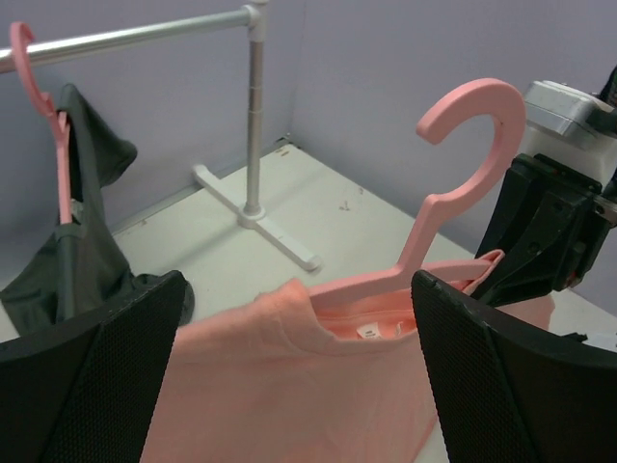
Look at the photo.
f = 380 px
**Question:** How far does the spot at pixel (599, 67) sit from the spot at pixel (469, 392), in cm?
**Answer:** 70.9

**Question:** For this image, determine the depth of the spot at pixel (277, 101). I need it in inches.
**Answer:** 37.4

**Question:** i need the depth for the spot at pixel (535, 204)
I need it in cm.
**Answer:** 27.1

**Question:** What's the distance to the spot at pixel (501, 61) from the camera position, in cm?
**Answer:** 66.5

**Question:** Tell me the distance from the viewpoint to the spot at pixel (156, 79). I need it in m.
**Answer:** 0.656

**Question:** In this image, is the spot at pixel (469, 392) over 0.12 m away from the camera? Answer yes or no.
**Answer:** no

